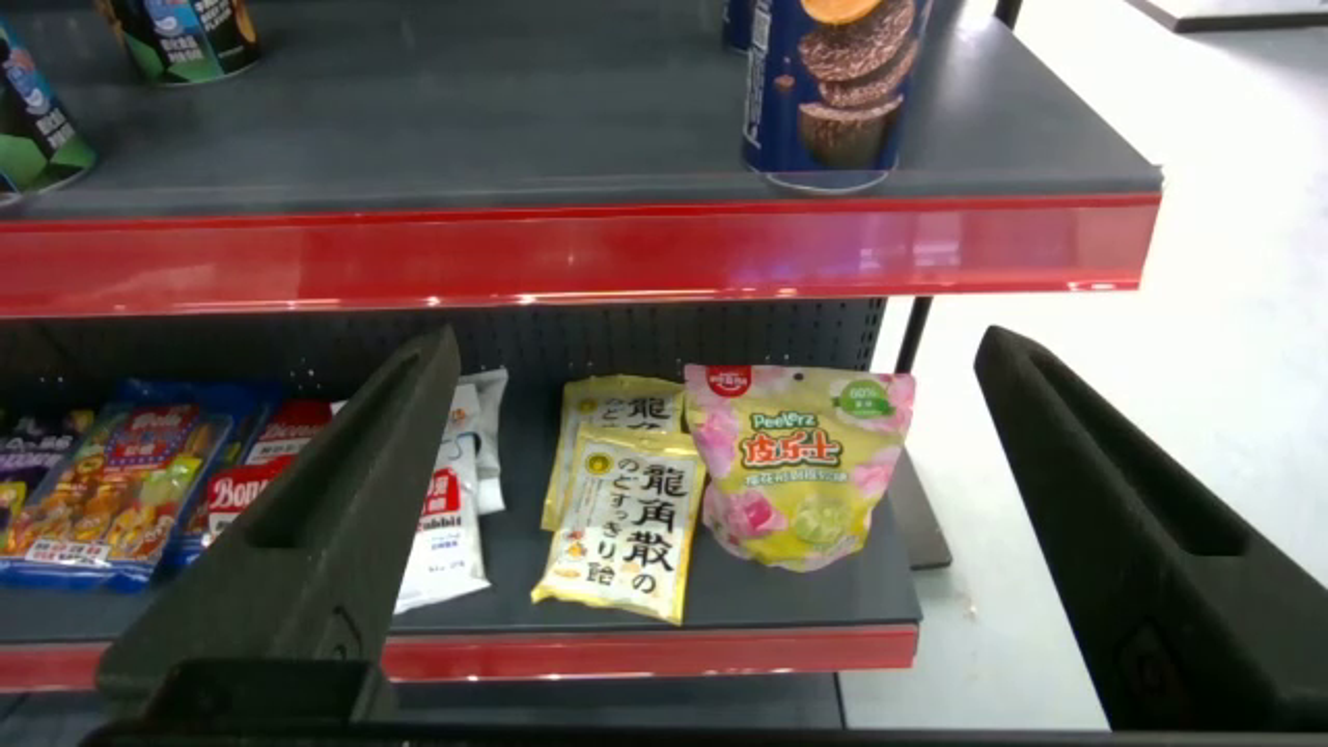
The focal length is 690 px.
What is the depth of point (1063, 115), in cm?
32.3
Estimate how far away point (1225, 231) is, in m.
1.862
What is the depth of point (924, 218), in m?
0.279
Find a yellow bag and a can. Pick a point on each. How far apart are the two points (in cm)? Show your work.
Yellow bag: pixel (619, 552), depth ~ 61.8 cm
Can: pixel (837, 48), depth ~ 23.3 cm
Offset across the image ~ 28.9 cm
Depth offset = 61.8 - 23.3 = 38.5 cm
Distance = sqrt(offset across the image**2 + depth offset**2) = sqrt(28.9**2 + 38.5**2) = 48.1 cm
